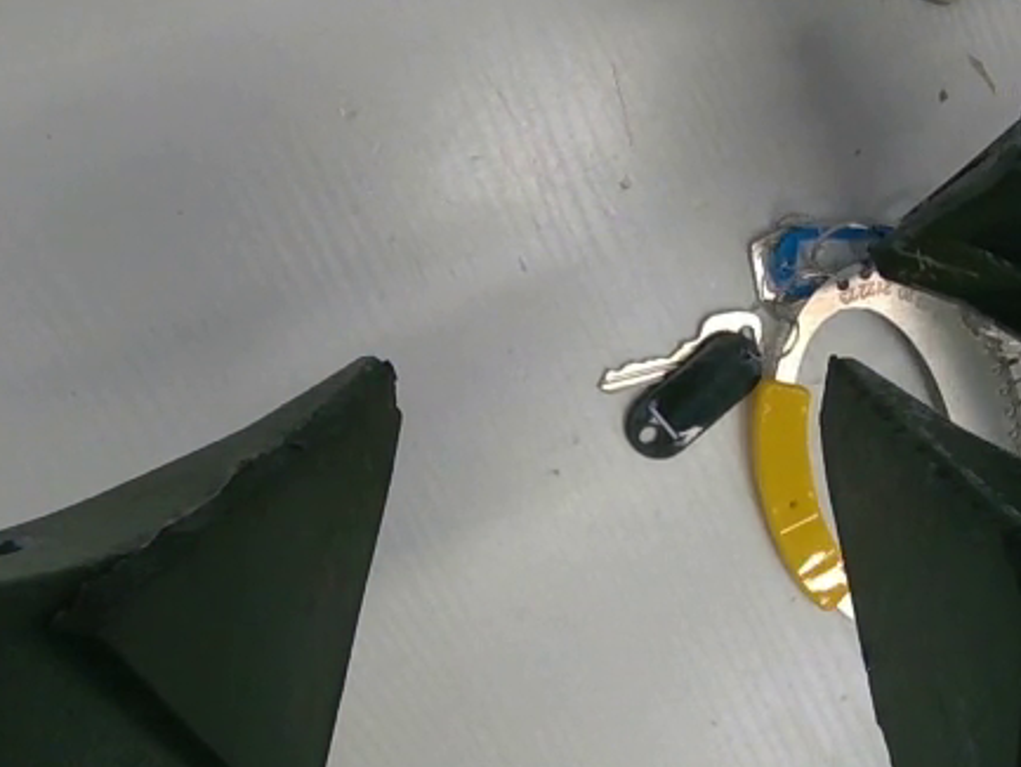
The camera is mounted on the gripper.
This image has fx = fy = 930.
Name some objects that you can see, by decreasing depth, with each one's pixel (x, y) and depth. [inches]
yellow curved handle: [798, 527], 11.7 in
blue key tag: [802, 258], 11.4 in
black key tag: [722, 371], 11.2 in
silver key: [637, 374], 11.1 in

